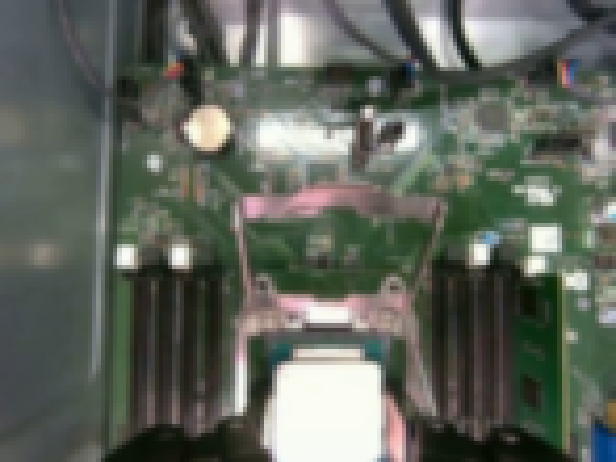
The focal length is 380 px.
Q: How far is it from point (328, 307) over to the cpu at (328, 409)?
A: 1.5 inches
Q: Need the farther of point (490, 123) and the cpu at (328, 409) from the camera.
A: Point (490, 123)
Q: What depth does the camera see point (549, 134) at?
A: 6.6 inches
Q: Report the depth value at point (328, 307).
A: 6.1 inches
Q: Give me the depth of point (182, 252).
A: 5.7 inches
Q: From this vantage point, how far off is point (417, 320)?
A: 6.3 inches
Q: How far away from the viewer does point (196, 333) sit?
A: 6.2 inches
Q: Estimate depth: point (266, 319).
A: 6.1 inches
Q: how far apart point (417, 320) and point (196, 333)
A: 3.6 inches
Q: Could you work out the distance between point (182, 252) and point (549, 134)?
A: 6.5 inches
